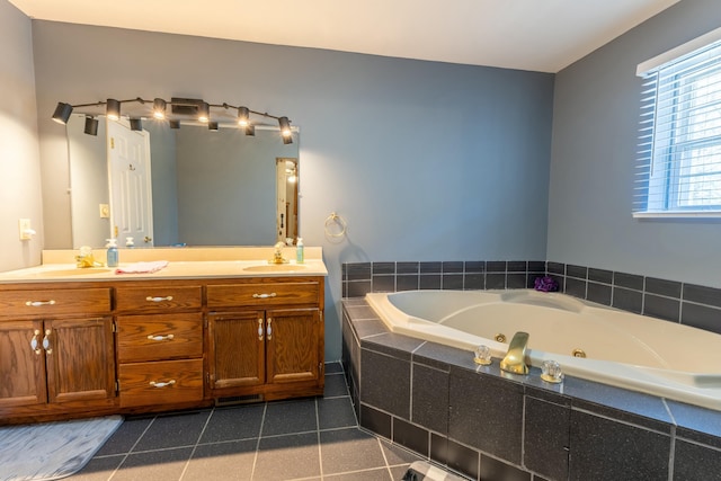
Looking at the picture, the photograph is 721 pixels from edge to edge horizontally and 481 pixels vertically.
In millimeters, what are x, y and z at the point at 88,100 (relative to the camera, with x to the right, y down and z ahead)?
(-1769, -909, 2006)

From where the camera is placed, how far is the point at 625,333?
5.88ft

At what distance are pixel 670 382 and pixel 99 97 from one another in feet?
10.8

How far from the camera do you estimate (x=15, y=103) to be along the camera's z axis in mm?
1806

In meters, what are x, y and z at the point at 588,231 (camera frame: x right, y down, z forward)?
(1.65, -0.07, 2.23)

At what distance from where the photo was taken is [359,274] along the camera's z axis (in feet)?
7.80

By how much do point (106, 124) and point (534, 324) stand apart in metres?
3.23

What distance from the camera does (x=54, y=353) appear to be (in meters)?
1.59

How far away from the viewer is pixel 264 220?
2242 millimetres

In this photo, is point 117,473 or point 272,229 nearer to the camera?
point 117,473

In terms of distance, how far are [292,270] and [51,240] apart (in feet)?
5.23

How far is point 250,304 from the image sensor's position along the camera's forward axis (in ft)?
5.82

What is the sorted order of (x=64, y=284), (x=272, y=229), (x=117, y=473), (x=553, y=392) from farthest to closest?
(x=272, y=229) > (x=64, y=284) > (x=117, y=473) > (x=553, y=392)

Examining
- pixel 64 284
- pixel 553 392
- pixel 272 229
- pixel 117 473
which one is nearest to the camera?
pixel 553 392

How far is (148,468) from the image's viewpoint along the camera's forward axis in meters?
1.37

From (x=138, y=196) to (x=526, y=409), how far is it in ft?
8.23

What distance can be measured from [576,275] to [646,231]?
58 centimetres

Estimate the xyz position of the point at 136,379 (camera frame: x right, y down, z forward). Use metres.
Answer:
(-1.20, 0.75, 1.66)

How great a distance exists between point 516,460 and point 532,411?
0.75 feet

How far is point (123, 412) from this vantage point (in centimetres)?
169

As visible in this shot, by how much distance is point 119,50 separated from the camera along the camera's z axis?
2014 mm

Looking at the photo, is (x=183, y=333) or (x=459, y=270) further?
(x=459, y=270)

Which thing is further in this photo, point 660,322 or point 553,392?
point 660,322
